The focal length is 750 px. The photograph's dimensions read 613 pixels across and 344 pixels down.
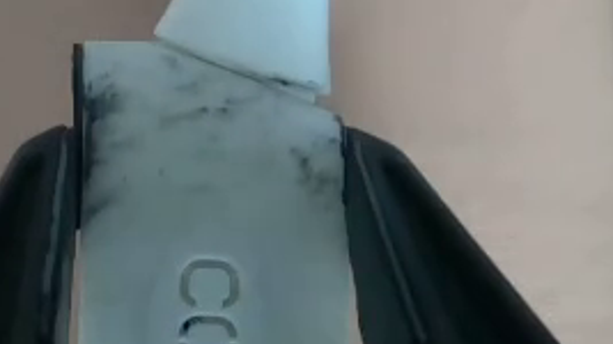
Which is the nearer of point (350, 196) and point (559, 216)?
point (350, 196)

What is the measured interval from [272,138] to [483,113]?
0.086 meters

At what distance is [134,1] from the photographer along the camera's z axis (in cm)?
18.8

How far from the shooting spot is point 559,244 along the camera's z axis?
0.641 feet

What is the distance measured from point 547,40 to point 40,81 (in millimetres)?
129

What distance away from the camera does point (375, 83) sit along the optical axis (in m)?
0.195

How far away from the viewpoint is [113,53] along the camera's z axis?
0.126 metres

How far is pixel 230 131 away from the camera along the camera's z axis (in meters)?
0.126

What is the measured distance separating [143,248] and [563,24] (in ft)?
0.438

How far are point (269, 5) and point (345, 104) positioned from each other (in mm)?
65

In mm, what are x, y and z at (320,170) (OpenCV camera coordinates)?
(2, 0, 130)

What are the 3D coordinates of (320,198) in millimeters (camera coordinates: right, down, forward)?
(2, 4, 129)

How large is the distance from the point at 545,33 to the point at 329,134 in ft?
0.317

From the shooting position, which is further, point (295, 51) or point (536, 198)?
point (536, 198)

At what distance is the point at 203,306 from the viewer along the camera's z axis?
0.122 m

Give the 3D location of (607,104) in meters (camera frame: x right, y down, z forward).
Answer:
(0.073, -0.017, 0.204)

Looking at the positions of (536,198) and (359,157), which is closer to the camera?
(359,157)

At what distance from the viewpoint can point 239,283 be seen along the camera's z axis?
123 millimetres

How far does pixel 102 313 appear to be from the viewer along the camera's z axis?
118mm

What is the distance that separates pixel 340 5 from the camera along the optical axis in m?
0.197

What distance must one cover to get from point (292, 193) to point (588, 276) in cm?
9.8
